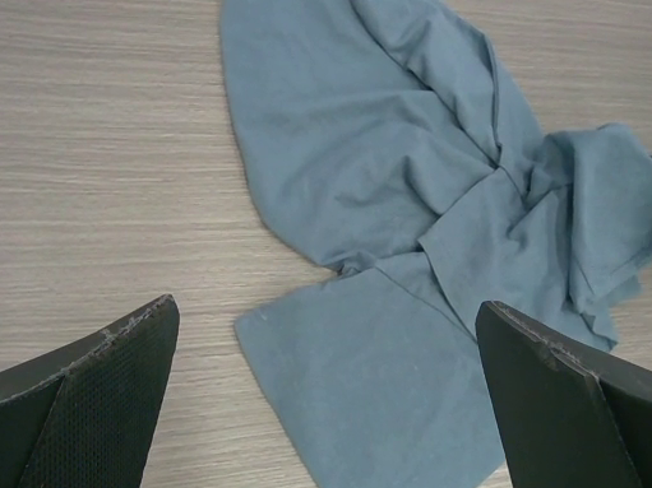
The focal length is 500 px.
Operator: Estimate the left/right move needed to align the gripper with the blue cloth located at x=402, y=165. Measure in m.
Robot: Right 0.057m.
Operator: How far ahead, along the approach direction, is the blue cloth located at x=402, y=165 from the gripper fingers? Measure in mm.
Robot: Approximately 253mm.
